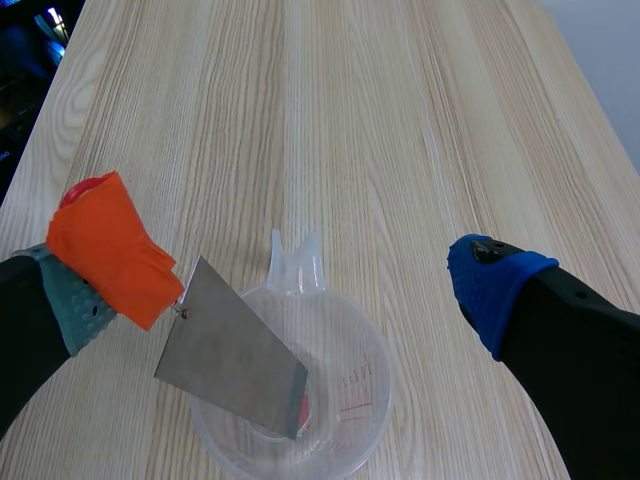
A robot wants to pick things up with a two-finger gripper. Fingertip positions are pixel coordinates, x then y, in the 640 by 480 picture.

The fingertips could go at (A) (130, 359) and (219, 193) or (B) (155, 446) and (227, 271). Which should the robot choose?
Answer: B

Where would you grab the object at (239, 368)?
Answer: [[188, 420], [211, 289]]

